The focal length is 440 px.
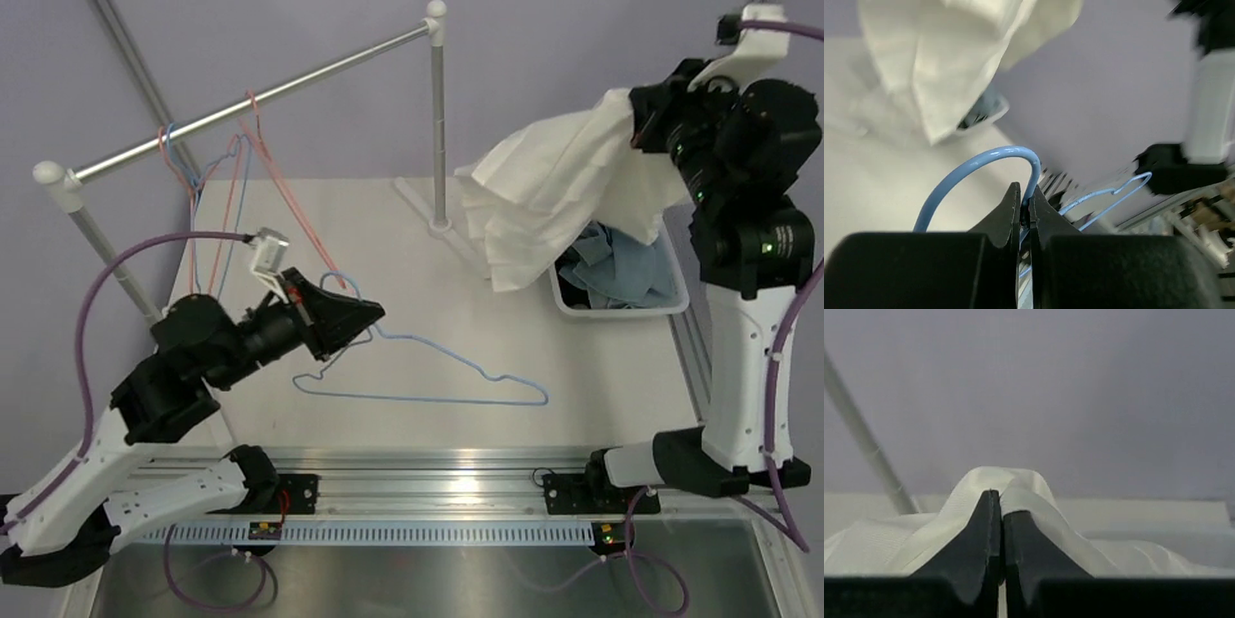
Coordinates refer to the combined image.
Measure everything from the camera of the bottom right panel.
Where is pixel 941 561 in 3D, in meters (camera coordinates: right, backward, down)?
(-0.018, -0.089, 0.020)

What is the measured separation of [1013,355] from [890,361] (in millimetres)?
189

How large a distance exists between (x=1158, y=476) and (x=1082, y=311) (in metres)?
0.351

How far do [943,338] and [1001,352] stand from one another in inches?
3.31

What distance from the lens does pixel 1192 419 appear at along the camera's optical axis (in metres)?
0.676

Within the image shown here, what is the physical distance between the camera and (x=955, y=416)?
2.344ft

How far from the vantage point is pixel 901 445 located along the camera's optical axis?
0.784m

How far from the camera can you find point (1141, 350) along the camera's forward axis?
1.942 ft

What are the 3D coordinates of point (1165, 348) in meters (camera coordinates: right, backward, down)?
(0.181, -0.586, -0.154)

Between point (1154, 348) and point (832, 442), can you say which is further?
point (832, 442)

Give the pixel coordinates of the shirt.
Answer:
[870,547]

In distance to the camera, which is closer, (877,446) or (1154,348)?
(877,446)

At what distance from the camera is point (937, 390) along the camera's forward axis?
2.222 ft

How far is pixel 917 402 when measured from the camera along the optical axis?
2.289 ft

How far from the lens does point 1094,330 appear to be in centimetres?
57.4

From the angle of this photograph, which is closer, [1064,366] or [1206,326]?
[1206,326]

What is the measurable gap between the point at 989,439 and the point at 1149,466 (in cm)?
28.0

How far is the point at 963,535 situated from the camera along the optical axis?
10.6 cm
